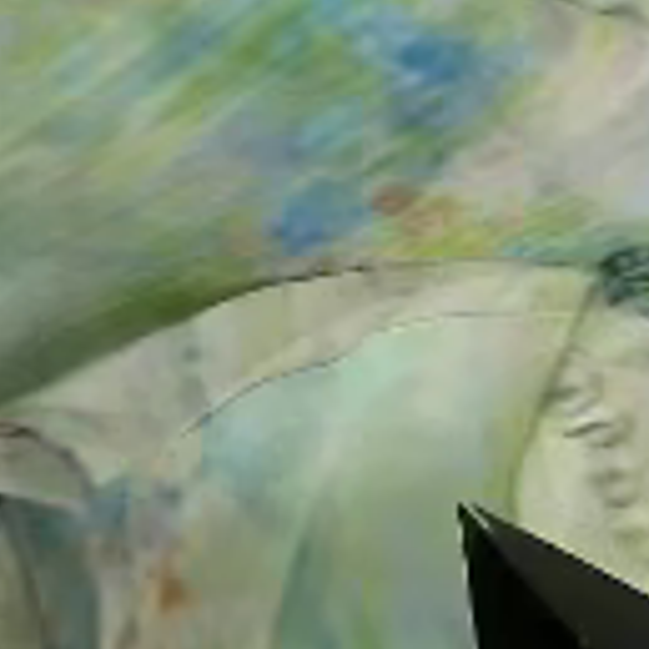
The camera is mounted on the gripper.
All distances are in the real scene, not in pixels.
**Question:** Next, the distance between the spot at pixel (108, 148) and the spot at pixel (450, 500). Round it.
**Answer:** 0.08 m

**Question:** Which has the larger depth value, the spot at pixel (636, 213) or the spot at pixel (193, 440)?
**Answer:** The spot at pixel (636, 213)

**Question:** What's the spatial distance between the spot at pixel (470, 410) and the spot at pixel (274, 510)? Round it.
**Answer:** 0.04 m

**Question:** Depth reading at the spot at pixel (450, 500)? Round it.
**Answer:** 0.18 m

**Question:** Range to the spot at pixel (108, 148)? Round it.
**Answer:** 0.16 m

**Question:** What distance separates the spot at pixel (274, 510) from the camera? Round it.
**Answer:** 0.17 m

